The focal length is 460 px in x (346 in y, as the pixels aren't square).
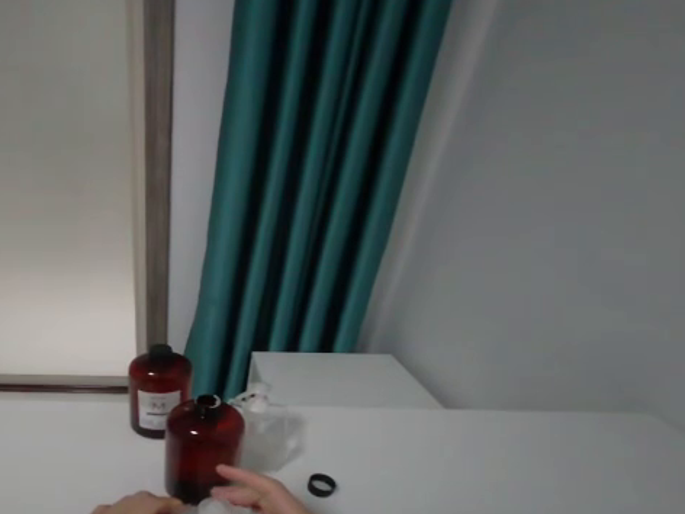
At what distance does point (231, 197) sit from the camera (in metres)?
1.122

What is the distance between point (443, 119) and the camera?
1386 mm

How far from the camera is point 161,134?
1.115m

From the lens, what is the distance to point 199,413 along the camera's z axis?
36.9 centimetres

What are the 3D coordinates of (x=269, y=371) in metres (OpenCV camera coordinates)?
(-0.198, 0.439, 1.302)

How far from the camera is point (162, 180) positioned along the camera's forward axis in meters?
1.169

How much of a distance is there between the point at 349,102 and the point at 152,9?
19.26 inches

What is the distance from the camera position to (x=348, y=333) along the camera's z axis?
4.661ft

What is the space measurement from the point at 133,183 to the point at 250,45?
1.799ft

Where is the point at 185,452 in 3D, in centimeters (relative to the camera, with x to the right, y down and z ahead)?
(-13.0, 23.1, 36.3)

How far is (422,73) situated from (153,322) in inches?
41.62

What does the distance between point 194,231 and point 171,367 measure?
81.1cm

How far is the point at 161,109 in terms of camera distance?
1.091m

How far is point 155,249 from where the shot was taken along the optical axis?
49.18 inches

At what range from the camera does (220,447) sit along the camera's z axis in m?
0.373

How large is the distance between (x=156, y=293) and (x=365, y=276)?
0.605 metres

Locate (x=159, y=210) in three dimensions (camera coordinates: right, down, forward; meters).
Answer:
(-0.482, -0.179, 1.196)
